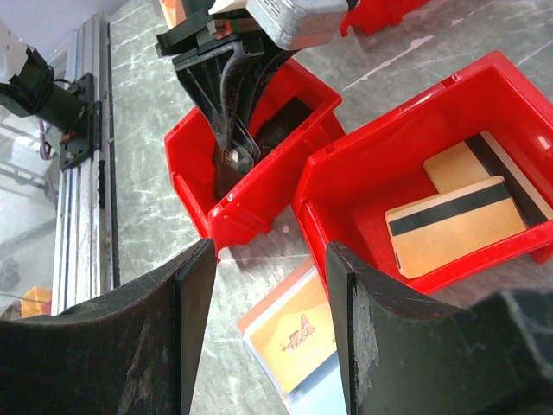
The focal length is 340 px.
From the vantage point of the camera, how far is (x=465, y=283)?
247 mm

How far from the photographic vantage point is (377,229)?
0.288 metres

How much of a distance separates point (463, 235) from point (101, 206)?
1.505 feet

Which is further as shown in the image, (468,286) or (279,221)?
(279,221)

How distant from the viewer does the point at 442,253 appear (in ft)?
0.812

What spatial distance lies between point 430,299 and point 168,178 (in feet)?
1.324

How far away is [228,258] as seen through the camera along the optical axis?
0.349 m

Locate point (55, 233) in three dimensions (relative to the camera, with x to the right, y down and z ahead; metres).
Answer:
(-0.346, 0.043, 0.512)

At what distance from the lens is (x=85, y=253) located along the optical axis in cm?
45.7

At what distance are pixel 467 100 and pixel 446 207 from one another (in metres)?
0.078

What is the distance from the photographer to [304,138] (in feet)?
0.874

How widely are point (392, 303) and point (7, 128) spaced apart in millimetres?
938

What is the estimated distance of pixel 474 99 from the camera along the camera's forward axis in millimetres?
236

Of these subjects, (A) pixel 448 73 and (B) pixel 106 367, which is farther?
(A) pixel 448 73

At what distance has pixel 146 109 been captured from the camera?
1.686ft

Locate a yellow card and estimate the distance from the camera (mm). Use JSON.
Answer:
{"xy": [298, 335], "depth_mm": 272}

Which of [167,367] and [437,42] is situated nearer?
[167,367]

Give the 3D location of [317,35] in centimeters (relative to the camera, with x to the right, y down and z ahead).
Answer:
(1.9, -9.1, 18.2)
